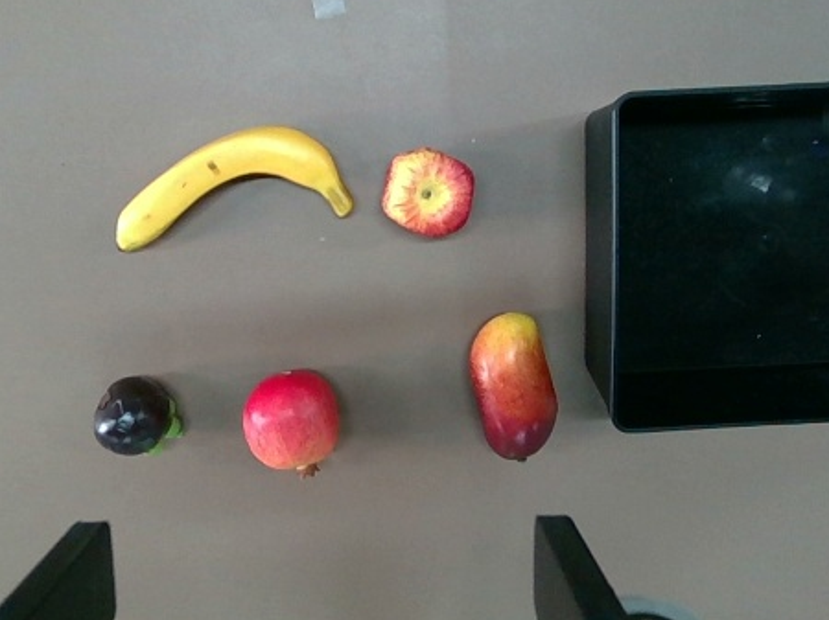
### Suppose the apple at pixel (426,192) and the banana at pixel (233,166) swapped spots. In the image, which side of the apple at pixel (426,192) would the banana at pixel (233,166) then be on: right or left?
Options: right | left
right

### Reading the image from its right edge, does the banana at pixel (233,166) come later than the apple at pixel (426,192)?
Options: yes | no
yes

